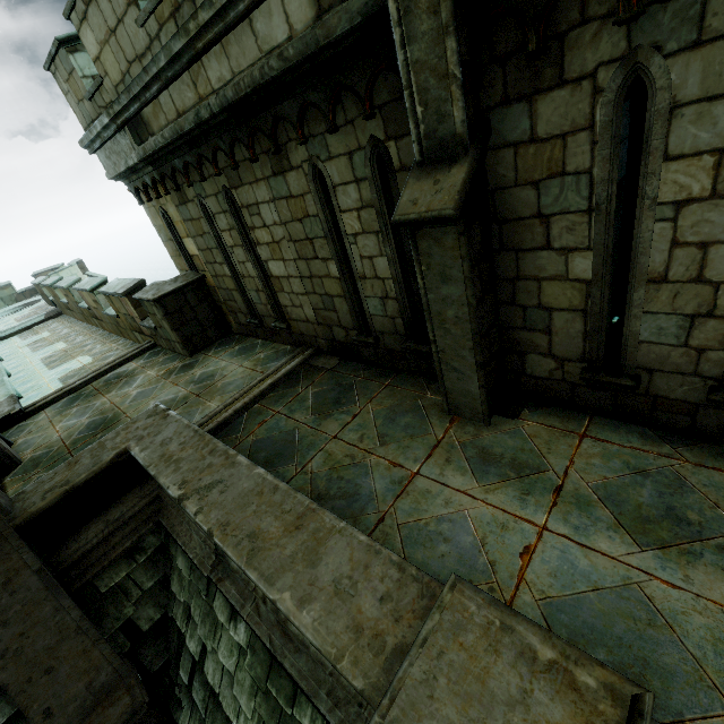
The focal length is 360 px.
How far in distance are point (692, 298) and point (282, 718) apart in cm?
472

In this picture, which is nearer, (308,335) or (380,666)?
(380,666)

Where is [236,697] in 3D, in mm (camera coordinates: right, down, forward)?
(-1177, 3158, 3408)

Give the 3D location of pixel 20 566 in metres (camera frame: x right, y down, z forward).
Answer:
(-3.52, 2.11, 3.74)

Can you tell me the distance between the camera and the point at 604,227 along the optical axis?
2920mm

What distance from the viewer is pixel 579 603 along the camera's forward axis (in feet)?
8.45

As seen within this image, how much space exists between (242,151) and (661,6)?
466 centimetres

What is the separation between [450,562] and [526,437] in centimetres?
162

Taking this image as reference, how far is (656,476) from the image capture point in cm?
318

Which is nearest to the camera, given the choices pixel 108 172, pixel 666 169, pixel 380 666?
pixel 380 666

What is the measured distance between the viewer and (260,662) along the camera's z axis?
127 inches

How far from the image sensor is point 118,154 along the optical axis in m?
7.14

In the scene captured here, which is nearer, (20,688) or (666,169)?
(666,169)

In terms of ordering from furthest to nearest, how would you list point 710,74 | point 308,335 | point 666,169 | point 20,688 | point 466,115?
point 308,335 > point 20,688 > point 466,115 > point 666,169 > point 710,74

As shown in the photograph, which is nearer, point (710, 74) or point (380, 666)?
point (380, 666)

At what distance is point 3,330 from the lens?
58.2ft

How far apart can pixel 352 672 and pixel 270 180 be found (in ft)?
17.8

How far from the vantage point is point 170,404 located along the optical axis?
6695 mm

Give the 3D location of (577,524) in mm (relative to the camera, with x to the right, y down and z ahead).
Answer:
(1803, 1358, 3029)

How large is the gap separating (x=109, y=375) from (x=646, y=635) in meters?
10.5

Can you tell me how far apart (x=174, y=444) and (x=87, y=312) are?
13091mm

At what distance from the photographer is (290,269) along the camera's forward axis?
6.00 metres

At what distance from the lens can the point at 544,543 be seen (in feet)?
9.75
